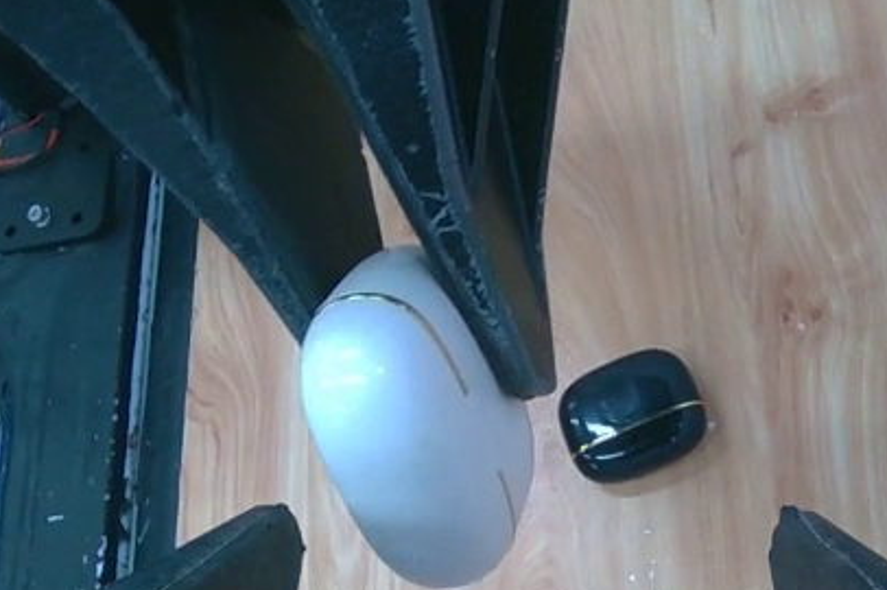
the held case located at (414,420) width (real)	1.1 inches.
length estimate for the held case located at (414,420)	1.9 inches.
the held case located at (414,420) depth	5.3 inches.
